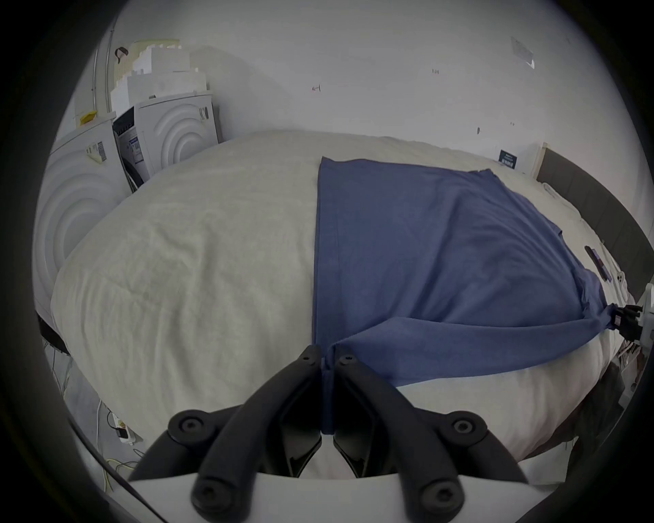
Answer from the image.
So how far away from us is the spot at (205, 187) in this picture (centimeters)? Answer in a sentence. Seen from the camera, the spot at (205, 187) lies at a depth of 31.7 centimeters.
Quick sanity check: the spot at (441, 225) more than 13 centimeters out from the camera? Yes.
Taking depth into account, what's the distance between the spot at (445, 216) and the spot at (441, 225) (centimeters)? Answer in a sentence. From the spot at (445, 216) to the spot at (441, 225) it is 2.5 centimeters.
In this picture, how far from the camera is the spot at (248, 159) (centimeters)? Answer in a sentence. From the lens, the spot at (248, 159) is about 43.4 centimeters away.
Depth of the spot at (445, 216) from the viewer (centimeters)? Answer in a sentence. In this image, the depth of the spot at (445, 216) is roughly 23.6 centimeters.
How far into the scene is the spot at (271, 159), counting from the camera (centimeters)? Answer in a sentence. The spot at (271, 159) has a depth from the camera of 41.6 centimeters.
